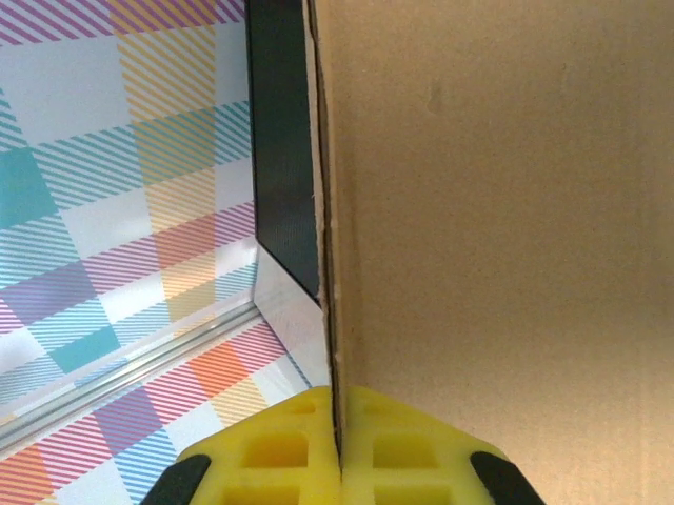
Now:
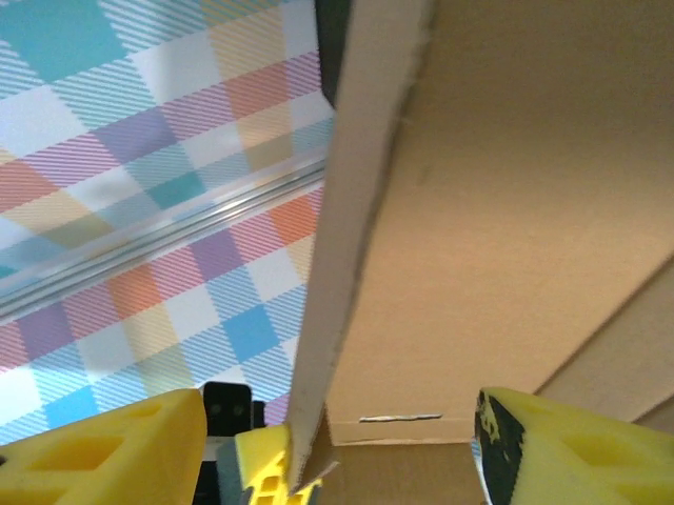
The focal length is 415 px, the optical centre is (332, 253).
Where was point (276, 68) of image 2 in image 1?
[206, 220]
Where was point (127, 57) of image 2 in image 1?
[57, 213]
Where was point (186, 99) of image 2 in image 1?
[113, 252]
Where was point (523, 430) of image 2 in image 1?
on the gripper
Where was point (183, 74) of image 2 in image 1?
[113, 228]
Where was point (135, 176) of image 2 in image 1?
[39, 337]
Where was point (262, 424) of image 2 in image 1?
out of view
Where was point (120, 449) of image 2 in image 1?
on the gripper
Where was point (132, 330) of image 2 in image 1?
out of view
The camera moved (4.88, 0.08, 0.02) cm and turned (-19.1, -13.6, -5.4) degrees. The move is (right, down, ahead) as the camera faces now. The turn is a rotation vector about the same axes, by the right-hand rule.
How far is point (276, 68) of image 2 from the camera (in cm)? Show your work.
Same point in image 1: (206, 220)
Lens distortion: small
With the camera's turn undone = (206, 220) rotated by (19.1, 13.6, 5.4) degrees = (313, 68)
Disparity in x = 313 - 276 = 37 px
Pixels from centre = 313 - 332 = -19 px
Depth = (focal length * move right - pixels from centre * move ahead) / disparity = (415 * 4.88 - (-19) * 0.02) / 37 = (2025.2 - (-0.38)) / 37 = 2025.58 / 37 = 54.7 cm
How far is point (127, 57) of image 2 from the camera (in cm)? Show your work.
Same point in image 1: (57, 213)
Lens distortion: small
With the camera's turn undone = (57, 213) rotated by (19.1, 13.6, 5.4) degrees = (174, 55)
Disparity in x = 174 - 127 = 47 px
Pixels from centre = 174 - 332 = -158 px
Depth = (focal length * move right - pixels from centre * move ahead) / disparity = (415 * 4.88 - (-158) * 0.02) / 47 = (2025.2 - (-3.16)) / 47 = 2028.36 / 47 = 43.2 cm
